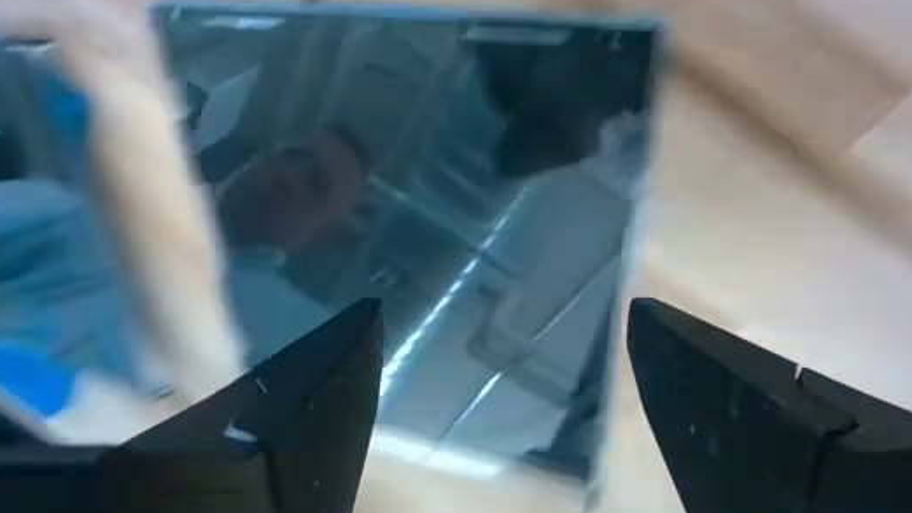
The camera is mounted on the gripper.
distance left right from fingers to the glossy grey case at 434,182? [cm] 1.8 cm to the left
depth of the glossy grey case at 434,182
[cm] 13.7 cm
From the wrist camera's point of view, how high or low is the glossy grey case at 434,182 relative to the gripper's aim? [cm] 1.9 cm up
